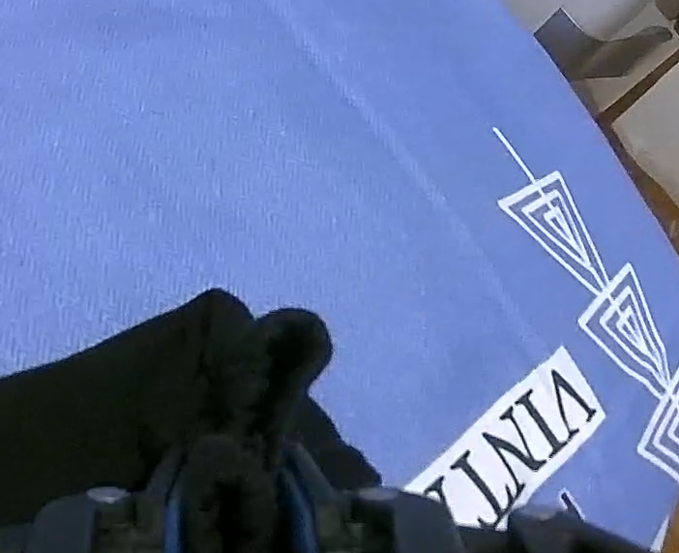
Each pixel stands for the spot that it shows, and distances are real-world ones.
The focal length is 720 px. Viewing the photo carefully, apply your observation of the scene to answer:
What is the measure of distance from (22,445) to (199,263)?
0.253 feet

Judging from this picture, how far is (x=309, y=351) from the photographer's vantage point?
0.157m

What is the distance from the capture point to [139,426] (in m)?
0.159

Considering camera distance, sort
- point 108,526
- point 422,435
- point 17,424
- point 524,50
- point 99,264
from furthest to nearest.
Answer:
1. point 524,50
2. point 422,435
3. point 99,264
4. point 17,424
5. point 108,526

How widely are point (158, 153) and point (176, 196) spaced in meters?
0.016

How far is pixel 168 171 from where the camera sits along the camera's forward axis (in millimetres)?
214

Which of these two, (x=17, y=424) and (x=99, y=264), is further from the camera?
(x=99, y=264)

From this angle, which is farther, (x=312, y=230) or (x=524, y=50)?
(x=524, y=50)

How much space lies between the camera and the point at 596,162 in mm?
370

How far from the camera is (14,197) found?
184mm

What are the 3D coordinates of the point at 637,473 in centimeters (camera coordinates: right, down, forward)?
(12.0, 7.6, 26.4)

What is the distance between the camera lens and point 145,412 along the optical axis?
0.527 ft

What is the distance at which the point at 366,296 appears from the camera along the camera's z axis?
0.749ft

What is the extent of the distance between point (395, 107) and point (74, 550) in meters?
0.240

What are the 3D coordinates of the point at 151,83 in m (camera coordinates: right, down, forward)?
(-0.061, -0.065, 0.230)

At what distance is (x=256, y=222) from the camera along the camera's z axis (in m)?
0.221

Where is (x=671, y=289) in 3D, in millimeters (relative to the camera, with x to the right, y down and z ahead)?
(177, 6, 356)

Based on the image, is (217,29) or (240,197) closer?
(240,197)

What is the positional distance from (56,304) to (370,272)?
10.2cm

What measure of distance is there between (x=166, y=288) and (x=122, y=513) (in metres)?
0.104

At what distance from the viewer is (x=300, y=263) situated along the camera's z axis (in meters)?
0.221

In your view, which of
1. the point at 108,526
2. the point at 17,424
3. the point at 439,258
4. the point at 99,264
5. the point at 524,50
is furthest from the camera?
the point at 524,50

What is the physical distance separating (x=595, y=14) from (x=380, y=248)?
31.1 centimetres
